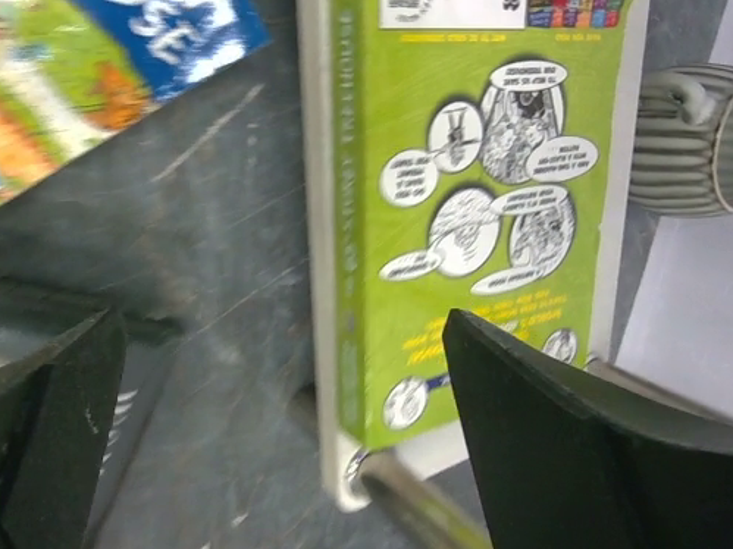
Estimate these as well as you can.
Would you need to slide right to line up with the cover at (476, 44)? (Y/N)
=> Y.
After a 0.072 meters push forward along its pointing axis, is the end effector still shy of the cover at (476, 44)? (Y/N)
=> Y.
